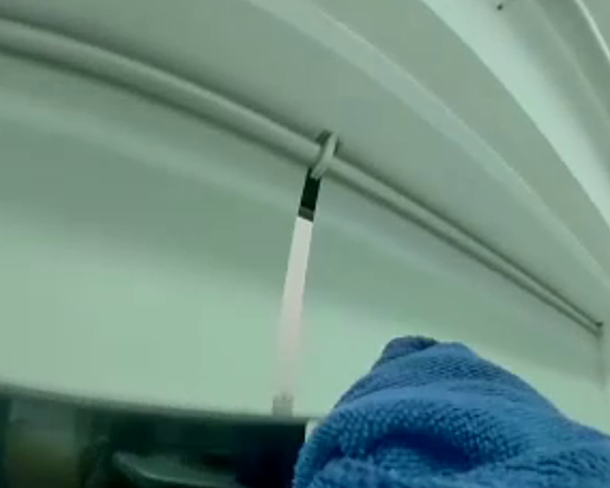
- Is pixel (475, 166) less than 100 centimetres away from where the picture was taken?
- yes
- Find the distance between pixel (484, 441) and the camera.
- Somewhere near 5.5 centimetres.
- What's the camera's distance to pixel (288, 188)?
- Roughly 71.5 centimetres from the viewpoint.
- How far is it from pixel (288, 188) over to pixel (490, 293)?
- About 68.1 centimetres apart.
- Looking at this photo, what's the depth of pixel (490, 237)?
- Its depth is about 91.7 centimetres.
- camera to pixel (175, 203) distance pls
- The depth is 59.6 centimetres.
